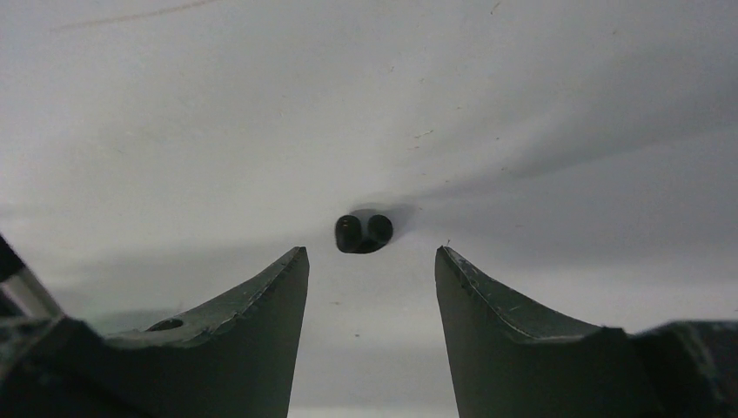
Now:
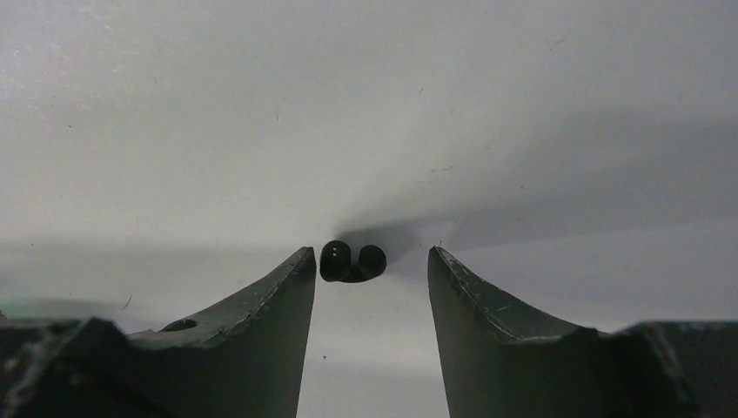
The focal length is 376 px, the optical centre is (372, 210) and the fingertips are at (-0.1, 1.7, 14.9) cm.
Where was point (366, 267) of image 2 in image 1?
[375, 233]
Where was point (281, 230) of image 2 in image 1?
[300, 214]
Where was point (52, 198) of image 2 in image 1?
[114, 218]
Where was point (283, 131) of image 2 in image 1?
[287, 124]
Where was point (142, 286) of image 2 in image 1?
[190, 289]
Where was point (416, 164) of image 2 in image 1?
[401, 134]
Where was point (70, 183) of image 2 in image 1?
[126, 201]
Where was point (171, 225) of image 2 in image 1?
[208, 226]
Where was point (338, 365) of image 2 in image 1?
[372, 343]
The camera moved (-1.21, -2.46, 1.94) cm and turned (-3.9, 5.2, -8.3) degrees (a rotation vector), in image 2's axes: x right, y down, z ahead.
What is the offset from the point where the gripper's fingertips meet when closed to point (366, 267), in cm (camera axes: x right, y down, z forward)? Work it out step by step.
In image 1: (375, 233)
Lens distortion: small
With the camera's turn undone = (375, 233) rotated by (3.9, -5.2, 8.3) degrees = (339, 205)
Parallax in y = 205 - 267 = -62 px
Pixels from centre = 205 - 210 = -5 px
Depth = (focal length · move down - pixels from centre · move ahead) / parallax = (376 · (-2.46) - (-5) · 1.94) / (-62) = (-924.96 - (-9.7)) / (-62) = -915.26 / (-62) = 14.8 cm
Right of the camera = (x - centre x) · depth / focal length = (366 - 372) · 14.8 / 376 = -0.2 cm
Down from the camera = (y - centre y) · depth / focal length = (267 - 210) · 14.8 / 376 = 2.2 cm
Offset = (right, down, depth) - fingertips = (-0.2, 2.2, 14.8) - (-0.1, 1.7, 14.9) = (-0.1, 0.5, -0.1) cm
If I closed now, would that point be between the fingertips? yes
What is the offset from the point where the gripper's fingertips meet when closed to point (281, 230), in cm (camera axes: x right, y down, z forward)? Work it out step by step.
In image 1: (300, 214)
Lens distortion: small
With the camera's turn undone = (300, 214) rotated by (3.9, -5.2, 8.3) degrees = (266, 175)
Parallax in y = 175 - 230 = -55 px
Pixels from centre = 175 - 210 = -35 px
Depth = (focal length · move down - pixels from centre · move ahead) / parallax = (376 · (-2.46) - (-35) · 1.94) / (-55) = (-924.96 - (-67.9)) / (-55) = -857.06 / (-55) = 15.6 cm
Right of the camera = (x - centre x) · depth / focal length = (281 - 372) · 15.6 / 376 = -3.8 cm
Down from the camera = (y - centre y) · depth / focal length = (230 - 210) · 15.6 / 376 = 0.8 cm
Offset = (right, down, depth) - fingertips = (-3.8, 0.8, 15.6) - (-0.1, 1.7, 14.9) = (-3.7, -0.9, 0.7) cm
If I closed now, would that point be between the fingertips? maybe
